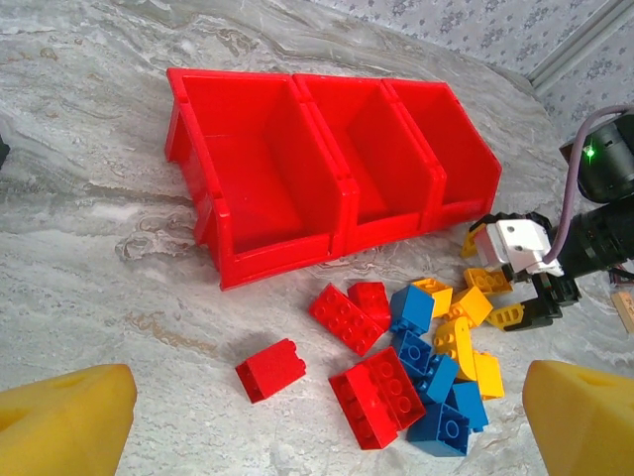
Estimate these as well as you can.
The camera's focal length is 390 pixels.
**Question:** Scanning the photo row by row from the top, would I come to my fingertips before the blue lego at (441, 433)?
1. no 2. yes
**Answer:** 2

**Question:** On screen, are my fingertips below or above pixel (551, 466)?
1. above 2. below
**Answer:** 1

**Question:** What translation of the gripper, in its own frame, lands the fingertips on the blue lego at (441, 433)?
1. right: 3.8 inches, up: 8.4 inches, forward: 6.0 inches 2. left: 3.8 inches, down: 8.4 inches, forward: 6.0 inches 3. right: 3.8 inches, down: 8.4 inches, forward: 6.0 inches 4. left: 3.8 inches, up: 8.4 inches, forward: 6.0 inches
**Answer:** 3

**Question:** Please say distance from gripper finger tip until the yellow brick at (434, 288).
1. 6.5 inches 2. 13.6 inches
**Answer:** 2

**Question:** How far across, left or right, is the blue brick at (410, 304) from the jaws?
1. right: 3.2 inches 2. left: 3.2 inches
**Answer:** 1

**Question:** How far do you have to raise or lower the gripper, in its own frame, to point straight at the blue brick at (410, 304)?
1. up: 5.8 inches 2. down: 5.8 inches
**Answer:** 2

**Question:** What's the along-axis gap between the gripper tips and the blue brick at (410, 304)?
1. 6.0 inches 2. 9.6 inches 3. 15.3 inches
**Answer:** 2

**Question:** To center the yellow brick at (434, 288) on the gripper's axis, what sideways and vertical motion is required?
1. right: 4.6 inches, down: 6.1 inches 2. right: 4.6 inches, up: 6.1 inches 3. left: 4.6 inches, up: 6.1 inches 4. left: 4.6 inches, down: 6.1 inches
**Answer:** 1

